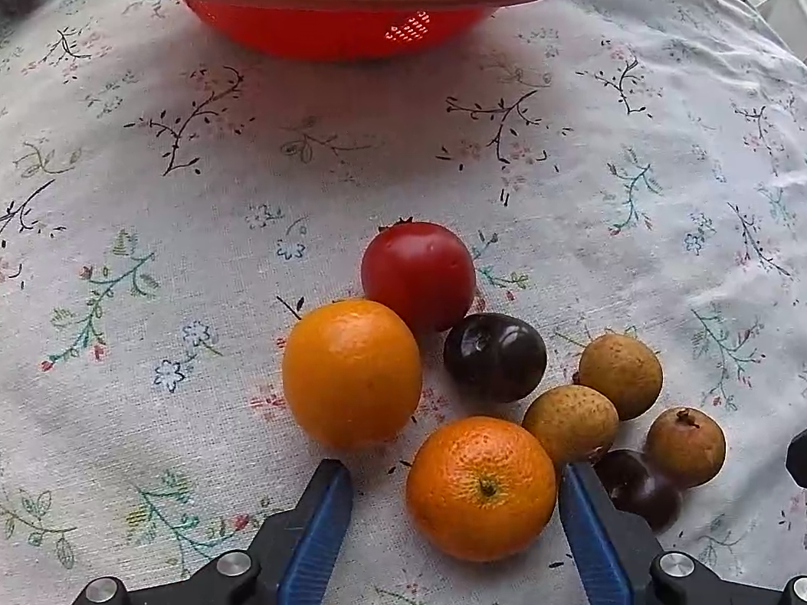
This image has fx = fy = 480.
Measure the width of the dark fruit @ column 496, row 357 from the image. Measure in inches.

About 1.1 inches

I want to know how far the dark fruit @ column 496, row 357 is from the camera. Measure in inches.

About 4.8 inches

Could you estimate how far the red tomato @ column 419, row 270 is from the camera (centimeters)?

About 12.1 centimeters

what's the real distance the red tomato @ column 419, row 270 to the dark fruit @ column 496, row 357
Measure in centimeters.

About 3.0 centimeters

